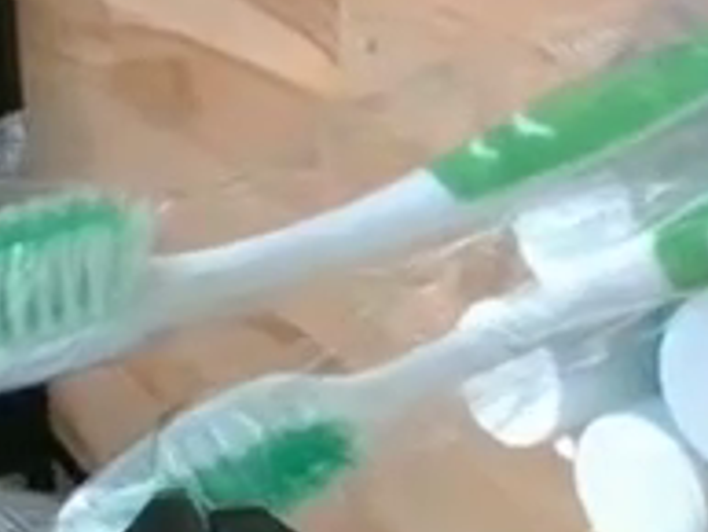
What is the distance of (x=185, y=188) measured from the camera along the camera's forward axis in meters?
0.473

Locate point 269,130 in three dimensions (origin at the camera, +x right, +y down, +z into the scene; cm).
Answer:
(-3.0, -4.6, 41.0)

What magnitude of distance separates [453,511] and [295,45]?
15.3 centimetres

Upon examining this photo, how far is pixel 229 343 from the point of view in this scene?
471mm

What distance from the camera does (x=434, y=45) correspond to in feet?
1.088

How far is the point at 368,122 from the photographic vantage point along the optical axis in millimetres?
363

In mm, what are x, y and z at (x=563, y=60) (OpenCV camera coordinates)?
(46, -47, 296)

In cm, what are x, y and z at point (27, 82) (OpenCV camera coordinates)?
(-16.6, -9.4, 59.6)

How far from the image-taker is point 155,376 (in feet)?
1.769

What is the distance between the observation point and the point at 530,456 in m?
0.336

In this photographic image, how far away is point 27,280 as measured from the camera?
4.28 inches

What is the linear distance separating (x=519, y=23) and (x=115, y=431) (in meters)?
0.369

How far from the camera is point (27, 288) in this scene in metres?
0.109

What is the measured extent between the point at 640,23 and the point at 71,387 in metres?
0.446

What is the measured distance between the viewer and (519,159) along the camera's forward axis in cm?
14.1

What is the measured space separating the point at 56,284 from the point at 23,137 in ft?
1.749
